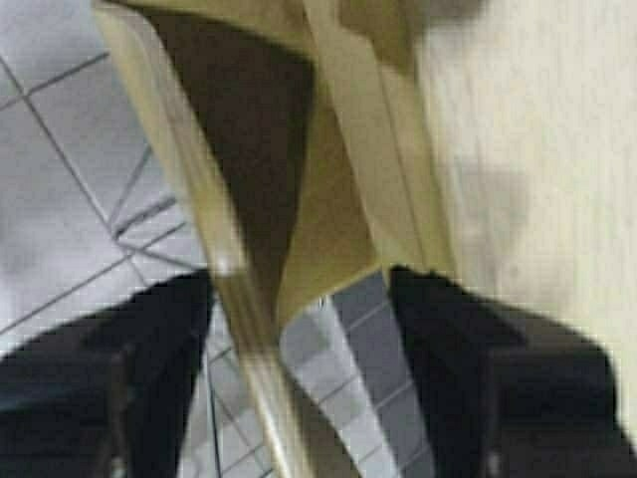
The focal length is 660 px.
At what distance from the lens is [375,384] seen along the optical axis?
1.402 m

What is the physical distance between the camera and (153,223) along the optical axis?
970mm

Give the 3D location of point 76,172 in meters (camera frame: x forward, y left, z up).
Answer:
(0.878, 0.326, 0.116)

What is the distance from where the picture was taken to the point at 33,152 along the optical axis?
2.755 ft

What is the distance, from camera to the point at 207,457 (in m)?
1.257

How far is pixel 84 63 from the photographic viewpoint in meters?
0.824

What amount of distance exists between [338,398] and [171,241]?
0.548 metres

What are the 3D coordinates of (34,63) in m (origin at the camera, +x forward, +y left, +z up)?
(0.795, 0.345, 0.237)

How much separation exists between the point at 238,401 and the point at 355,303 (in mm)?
286

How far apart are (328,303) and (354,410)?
310mm

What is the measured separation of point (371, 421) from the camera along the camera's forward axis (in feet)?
4.768

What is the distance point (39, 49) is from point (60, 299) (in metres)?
0.350

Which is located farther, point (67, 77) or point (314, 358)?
point (314, 358)

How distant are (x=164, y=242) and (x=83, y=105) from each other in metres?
0.239

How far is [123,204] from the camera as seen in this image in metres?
0.934

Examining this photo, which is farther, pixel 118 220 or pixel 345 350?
pixel 345 350

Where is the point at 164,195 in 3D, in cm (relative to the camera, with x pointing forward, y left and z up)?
(96.3, 22.8, 9.3)

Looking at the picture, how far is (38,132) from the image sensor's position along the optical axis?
83.2cm

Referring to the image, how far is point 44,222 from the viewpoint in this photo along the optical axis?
2.910ft

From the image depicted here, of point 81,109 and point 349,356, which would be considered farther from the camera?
point 349,356
